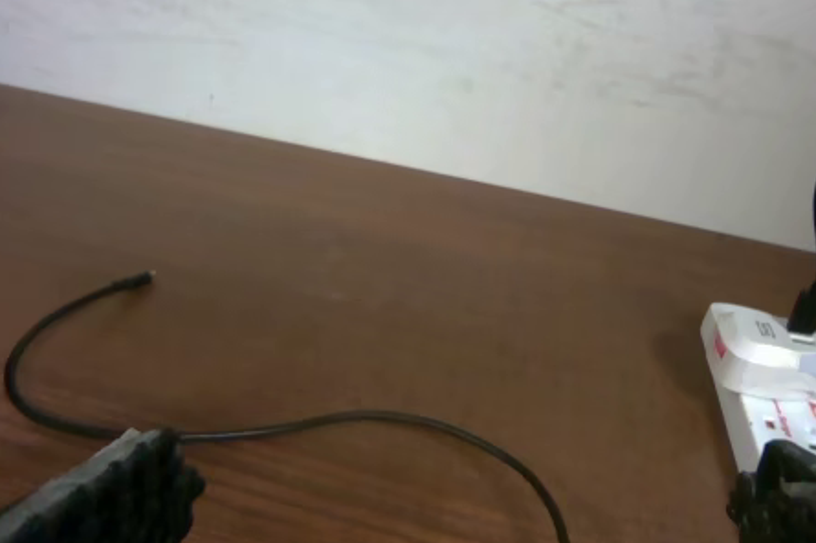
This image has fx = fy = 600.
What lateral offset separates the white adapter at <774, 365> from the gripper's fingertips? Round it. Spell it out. Seventeen centimetres to the right.
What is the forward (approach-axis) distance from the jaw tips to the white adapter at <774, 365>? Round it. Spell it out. Twenty-one centimetres.
